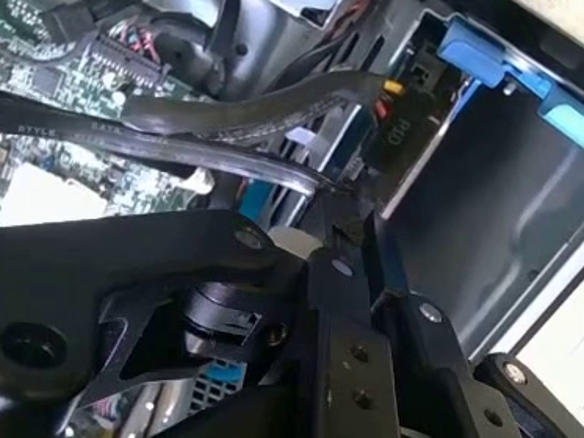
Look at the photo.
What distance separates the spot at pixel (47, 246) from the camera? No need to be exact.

0.09 meters

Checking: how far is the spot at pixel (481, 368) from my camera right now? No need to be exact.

0.11 meters

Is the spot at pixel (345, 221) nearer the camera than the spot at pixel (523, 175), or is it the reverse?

the spot at pixel (345, 221)

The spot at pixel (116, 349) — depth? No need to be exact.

0.09 meters

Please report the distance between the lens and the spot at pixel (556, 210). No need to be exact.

0.19 meters

